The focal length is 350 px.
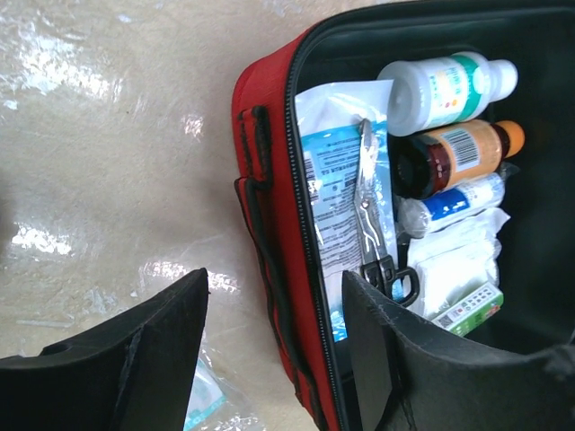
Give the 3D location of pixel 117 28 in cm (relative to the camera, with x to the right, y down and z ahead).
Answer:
(-9.2, -10.0, 18.2)

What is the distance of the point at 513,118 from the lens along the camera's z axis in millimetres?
271

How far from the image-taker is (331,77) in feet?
0.74

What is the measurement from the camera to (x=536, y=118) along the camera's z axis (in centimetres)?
25.6

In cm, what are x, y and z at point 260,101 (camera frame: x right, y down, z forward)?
(-1.5, -5.4, 16.1)

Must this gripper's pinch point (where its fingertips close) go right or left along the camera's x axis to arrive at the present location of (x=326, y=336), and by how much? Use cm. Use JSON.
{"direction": "right", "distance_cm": 2.4}

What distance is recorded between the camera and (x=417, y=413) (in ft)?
0.21

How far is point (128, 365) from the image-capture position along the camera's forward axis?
0.07 metres

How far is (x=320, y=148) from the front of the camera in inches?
8.37

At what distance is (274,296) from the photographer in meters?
0.20

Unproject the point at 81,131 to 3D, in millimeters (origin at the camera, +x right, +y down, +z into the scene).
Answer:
(-112, -46, 184)

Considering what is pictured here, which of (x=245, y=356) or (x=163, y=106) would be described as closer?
(x=163, y=106)

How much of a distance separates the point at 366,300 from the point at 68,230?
6.64 inches

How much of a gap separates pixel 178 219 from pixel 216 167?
0.129 feet

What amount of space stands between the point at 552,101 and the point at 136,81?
0.27m

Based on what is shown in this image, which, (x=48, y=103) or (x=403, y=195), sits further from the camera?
(x=403, y=195)

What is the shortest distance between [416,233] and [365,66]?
0.12 metres

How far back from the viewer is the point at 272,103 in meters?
0.15

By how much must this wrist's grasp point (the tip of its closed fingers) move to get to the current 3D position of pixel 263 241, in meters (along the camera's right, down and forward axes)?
(-0.007, -0.012, 0.036)

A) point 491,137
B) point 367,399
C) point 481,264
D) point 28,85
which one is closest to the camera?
point 367,399

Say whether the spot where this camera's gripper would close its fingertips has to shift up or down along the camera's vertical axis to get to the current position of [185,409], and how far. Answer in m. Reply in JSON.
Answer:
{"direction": "down", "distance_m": 0.039}

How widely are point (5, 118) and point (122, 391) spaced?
16.8 centimetres

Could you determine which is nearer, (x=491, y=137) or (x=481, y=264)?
(x=491, y=137)

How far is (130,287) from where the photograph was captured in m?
0.21

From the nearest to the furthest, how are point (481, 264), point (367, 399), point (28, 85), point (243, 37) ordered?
point (367, 399), point (28, 85), point (243, 37), point (481, 264)

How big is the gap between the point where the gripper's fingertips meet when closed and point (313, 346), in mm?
54

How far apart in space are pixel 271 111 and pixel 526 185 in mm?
234
